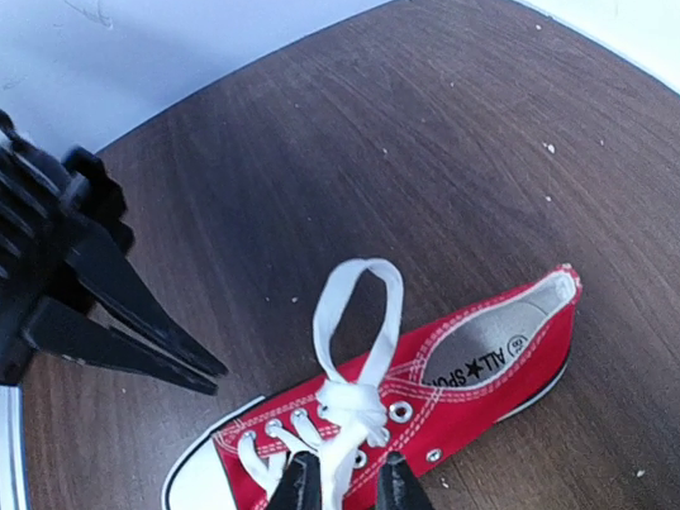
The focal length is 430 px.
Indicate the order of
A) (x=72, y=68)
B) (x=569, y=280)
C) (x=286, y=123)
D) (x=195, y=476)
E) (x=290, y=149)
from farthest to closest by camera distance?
(x=72, y=68) → (x=286, y=123) → (x=290, y=149) → (x=195, y=476) → (x=569, y=280)

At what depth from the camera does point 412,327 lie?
0.268 m

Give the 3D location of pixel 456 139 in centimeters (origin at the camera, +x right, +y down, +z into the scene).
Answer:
(9.9, -9.8, 34.8)

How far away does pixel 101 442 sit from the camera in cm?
27.4

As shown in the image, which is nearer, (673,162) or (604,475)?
(604,475)

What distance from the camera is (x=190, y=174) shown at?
16.51 inches

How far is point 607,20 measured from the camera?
0.375m

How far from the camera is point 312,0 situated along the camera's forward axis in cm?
54.2

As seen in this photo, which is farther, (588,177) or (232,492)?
(588,177)

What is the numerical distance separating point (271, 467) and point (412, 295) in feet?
0.466

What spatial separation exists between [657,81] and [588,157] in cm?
15.7

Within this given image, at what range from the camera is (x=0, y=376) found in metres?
0.121

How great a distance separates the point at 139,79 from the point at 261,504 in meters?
0.554

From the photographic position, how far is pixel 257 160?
40.1cm

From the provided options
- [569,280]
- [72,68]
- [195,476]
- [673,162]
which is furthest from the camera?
[72,68]

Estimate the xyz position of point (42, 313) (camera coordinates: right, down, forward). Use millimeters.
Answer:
(-106, 22, 127)

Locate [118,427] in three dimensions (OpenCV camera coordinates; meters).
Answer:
(-0.167, 0.131, 0.278)

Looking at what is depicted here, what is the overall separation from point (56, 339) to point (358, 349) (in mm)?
183

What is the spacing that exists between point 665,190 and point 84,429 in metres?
0.495

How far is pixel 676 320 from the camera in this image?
0.215 meters

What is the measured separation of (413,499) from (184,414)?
245mm

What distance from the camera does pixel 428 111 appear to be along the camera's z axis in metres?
0.377

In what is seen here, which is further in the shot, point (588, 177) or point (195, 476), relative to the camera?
point (588, 177)
